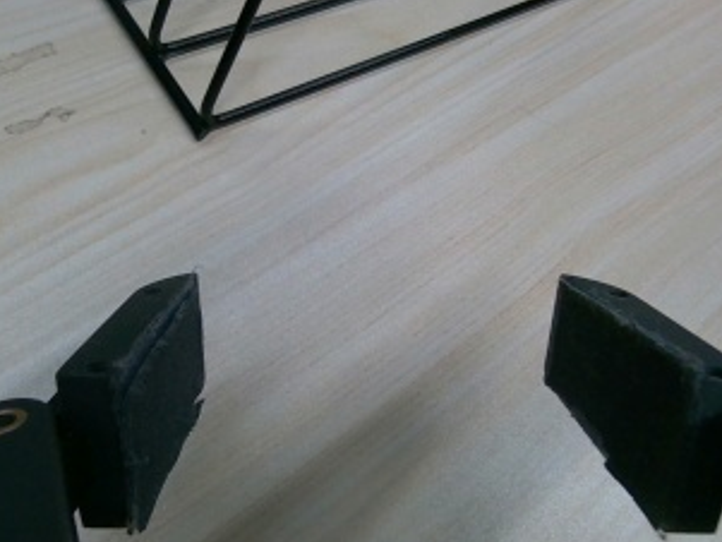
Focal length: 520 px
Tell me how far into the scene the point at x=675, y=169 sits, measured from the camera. 185mm.
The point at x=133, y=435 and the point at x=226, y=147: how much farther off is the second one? 87mm.
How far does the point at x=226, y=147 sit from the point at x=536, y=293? 100mm.
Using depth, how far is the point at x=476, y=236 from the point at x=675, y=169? 83mm.
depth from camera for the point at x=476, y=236 156mm.
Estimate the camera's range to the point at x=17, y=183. 135mm.
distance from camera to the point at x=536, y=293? 151mm.
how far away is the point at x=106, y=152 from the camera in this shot 144mm.
